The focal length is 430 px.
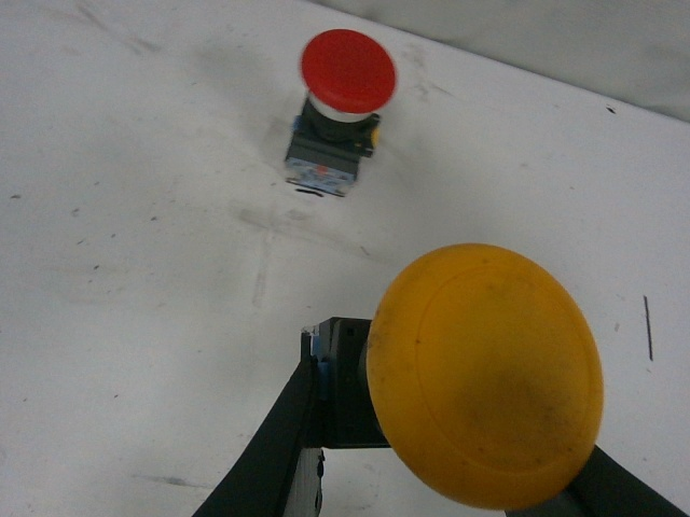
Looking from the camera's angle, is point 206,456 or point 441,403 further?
point 206,456

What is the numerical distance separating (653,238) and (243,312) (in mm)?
255

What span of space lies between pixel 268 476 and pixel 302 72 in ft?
0.47

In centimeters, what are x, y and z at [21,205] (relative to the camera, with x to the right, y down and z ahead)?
(-15.0, -2.7, 19.6)

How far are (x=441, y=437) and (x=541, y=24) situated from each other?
0.27 meters

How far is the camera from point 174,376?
0.19 meters

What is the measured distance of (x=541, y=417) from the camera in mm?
63

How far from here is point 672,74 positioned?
0.883 feet

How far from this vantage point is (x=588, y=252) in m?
0.25

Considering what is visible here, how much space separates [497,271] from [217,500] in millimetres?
55

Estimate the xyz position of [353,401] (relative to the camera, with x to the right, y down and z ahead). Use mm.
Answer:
(2, 28, 87)

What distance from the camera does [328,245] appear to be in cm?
22.0

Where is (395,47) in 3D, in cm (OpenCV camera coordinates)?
(3.1, -13.7, 27.0)

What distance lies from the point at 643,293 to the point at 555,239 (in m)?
0.06

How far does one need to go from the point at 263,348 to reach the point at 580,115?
25.7cm

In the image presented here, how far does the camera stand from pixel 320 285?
8.37 inches

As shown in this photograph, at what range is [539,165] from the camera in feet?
0.87

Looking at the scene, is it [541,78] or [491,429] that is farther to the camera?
[541,78]

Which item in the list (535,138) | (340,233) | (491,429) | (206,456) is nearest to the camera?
(491,429)

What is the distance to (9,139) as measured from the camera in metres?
0.20

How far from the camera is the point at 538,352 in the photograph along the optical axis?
0.218 ft

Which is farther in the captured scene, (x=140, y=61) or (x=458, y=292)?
(x=140, y=61)

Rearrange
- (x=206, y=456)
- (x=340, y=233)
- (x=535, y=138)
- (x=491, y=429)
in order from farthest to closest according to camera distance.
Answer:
(x=535, y=138) → (x=340, y=233) → (x=206, y=456) → (x=491, y=429)
